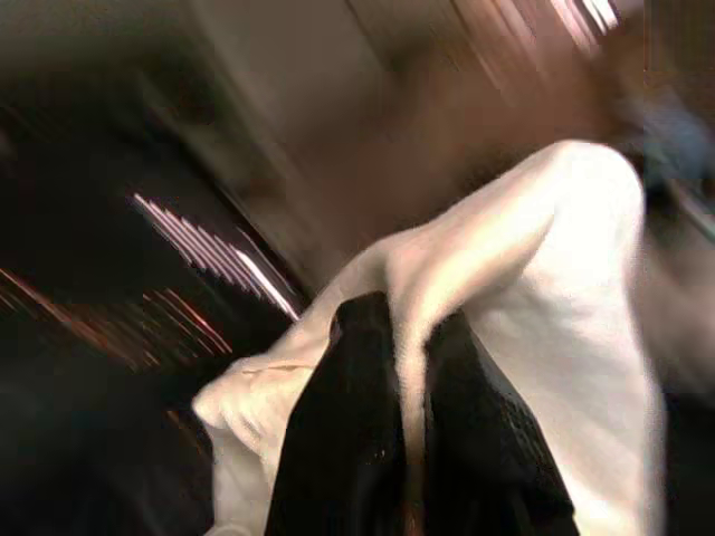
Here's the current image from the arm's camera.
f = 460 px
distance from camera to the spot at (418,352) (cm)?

7.2 centimetres

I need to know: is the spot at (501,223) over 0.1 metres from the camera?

Nope

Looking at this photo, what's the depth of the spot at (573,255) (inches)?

3.4 inches

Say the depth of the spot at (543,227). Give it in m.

0.082 metres

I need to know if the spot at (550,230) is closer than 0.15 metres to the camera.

Yep

